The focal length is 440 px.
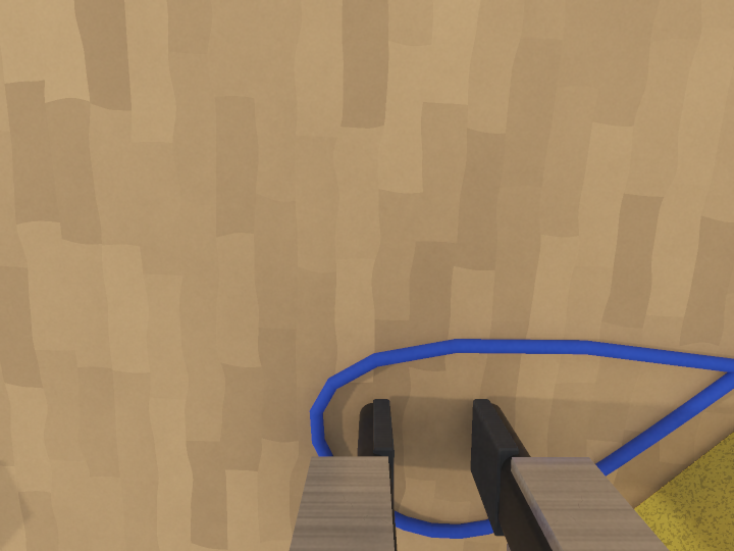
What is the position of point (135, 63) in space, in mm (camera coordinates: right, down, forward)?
(-67, -61, 125)

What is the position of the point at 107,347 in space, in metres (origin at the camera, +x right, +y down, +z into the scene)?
(-0.085, 0.024, 0.143)

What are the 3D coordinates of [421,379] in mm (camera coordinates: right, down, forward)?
(18, 34, 144)

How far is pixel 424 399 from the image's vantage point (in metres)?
0.145

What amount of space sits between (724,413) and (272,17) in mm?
188

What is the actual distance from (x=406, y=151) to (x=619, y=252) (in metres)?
0.072

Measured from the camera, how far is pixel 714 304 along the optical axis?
13.7cm

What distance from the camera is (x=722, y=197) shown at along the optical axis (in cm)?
13.0

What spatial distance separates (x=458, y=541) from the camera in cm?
15.6

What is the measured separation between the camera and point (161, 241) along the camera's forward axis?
5.34 inches

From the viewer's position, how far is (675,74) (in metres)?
0.124

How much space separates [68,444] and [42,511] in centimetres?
3.0

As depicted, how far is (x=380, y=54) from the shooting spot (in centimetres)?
12.4

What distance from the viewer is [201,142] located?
0.129 meters

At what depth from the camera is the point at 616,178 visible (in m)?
0.130
